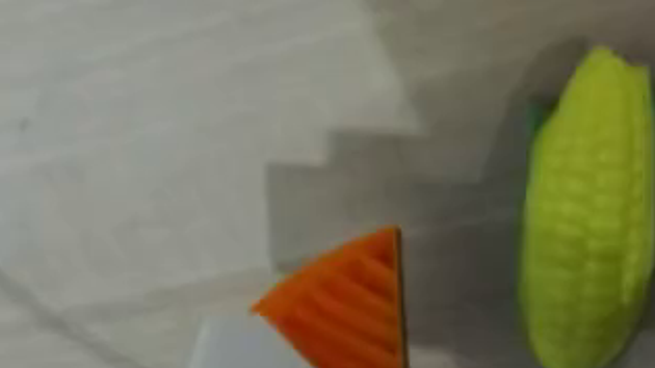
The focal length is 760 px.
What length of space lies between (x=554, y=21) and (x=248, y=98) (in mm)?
82

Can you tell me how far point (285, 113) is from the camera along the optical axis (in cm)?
20.7

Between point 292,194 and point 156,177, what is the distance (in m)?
0.039

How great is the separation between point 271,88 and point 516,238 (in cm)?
7.9

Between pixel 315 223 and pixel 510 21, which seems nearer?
pixel 510 21

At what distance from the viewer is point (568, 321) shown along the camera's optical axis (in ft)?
0.603

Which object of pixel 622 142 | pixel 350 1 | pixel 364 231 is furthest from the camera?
pixel 364 231

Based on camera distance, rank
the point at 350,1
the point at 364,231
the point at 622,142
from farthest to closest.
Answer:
the point at 364,231 > the point at 350,1 > the point at 622,142

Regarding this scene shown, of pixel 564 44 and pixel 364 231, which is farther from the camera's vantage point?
pixel 364 231

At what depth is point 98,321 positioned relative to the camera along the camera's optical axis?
0.807ft

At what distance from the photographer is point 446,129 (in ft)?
0.660

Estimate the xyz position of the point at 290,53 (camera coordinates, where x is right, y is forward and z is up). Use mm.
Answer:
(-9, 200, 34)

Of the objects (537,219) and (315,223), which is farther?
(315,223)

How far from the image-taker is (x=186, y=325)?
241mm

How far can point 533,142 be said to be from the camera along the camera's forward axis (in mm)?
187

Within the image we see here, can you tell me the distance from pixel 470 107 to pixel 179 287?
105 millimetres

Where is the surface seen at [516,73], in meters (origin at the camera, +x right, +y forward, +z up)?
(0.049, 0.192, 0.028)

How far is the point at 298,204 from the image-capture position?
217 mm

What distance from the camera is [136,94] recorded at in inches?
8.33

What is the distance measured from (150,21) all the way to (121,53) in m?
0.012

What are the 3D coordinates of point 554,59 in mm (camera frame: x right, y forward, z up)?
(57, 189, 31)

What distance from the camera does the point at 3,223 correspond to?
236mm

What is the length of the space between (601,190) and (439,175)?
0.160ft
